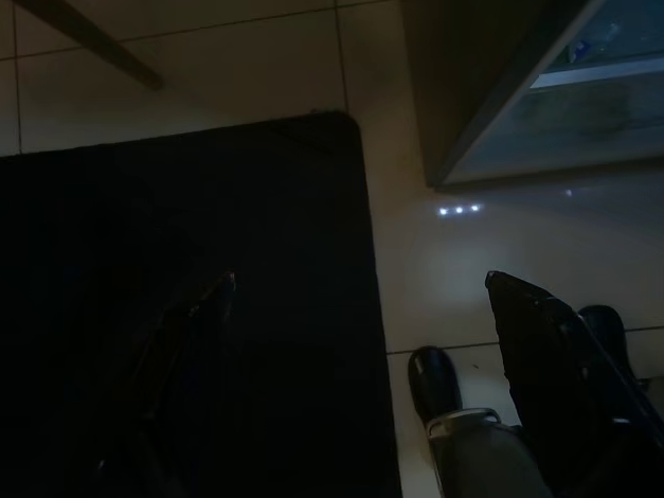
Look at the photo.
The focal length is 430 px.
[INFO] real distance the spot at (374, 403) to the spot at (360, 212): 27.9 centimeters
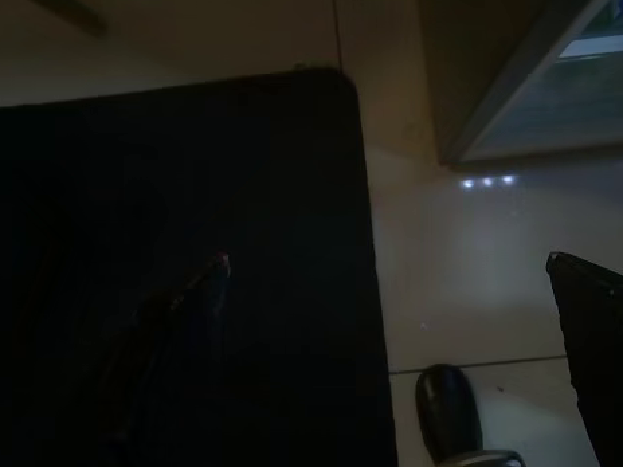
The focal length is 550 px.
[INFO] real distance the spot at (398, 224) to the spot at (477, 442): 25.5 centimeters
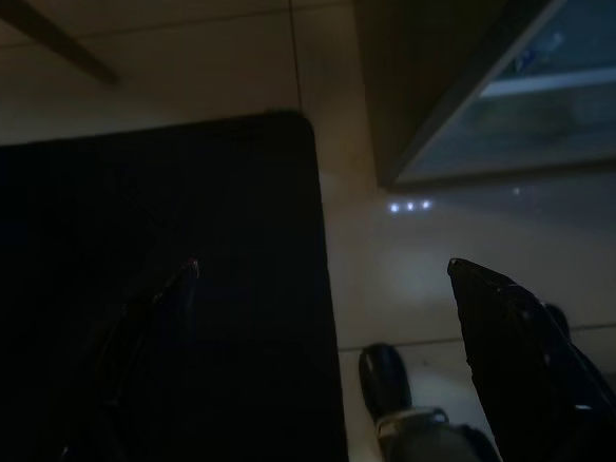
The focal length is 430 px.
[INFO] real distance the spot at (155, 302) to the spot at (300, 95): 64.8 centimeters
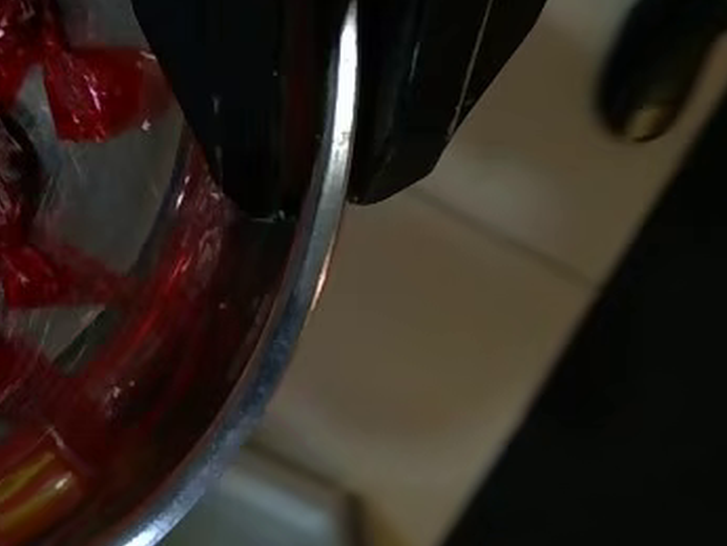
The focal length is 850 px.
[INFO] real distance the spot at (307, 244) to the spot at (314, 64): 1.8 centimeters
